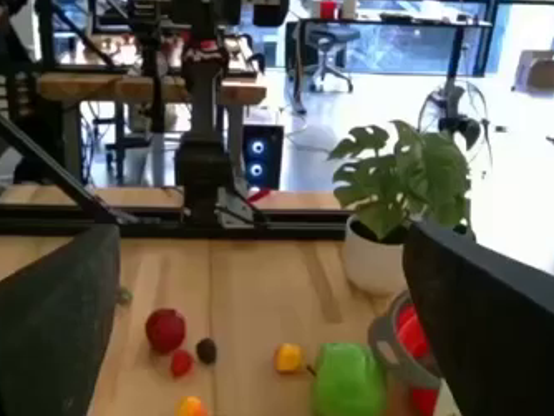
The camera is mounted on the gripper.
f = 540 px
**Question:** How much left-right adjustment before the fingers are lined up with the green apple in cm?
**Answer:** right: 10.6

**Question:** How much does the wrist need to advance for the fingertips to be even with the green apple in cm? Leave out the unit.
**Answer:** 30.0

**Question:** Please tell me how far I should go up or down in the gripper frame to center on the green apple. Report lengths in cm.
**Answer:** down: 31.0

